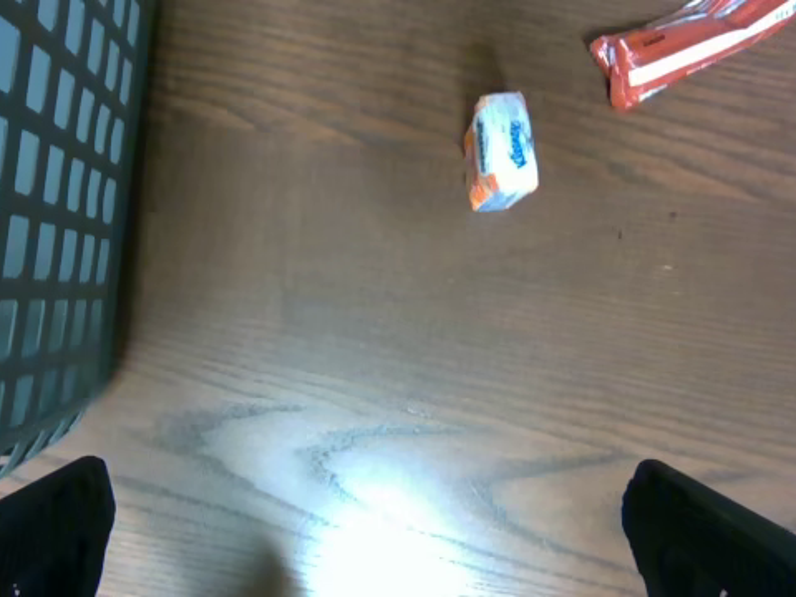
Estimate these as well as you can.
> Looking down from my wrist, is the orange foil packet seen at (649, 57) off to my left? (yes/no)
no
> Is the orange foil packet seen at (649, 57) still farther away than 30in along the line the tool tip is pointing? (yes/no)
no
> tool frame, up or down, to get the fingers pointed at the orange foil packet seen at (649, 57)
up
